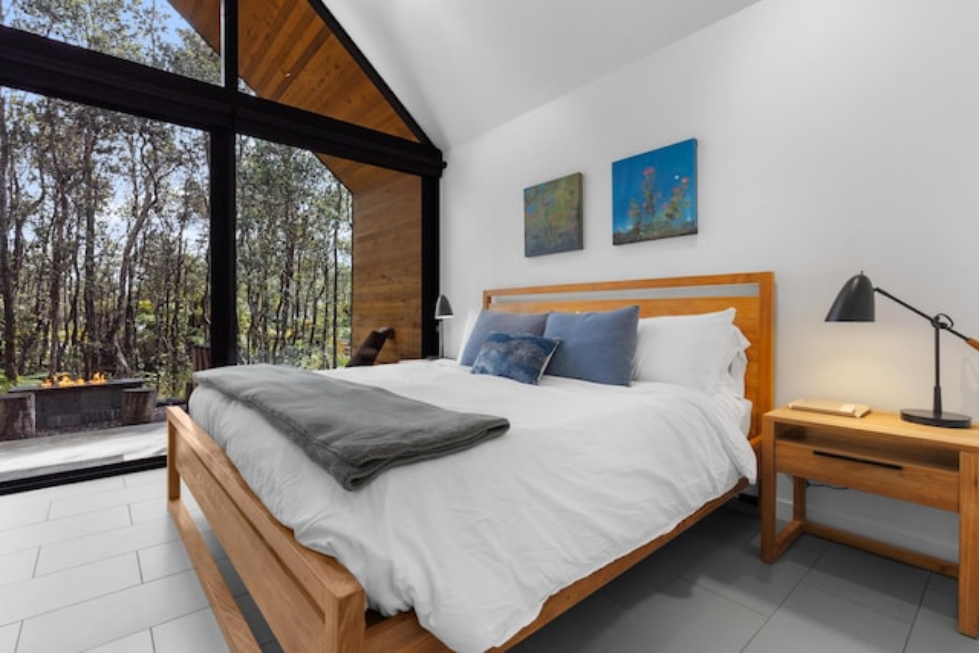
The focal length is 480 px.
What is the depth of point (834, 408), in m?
1.957
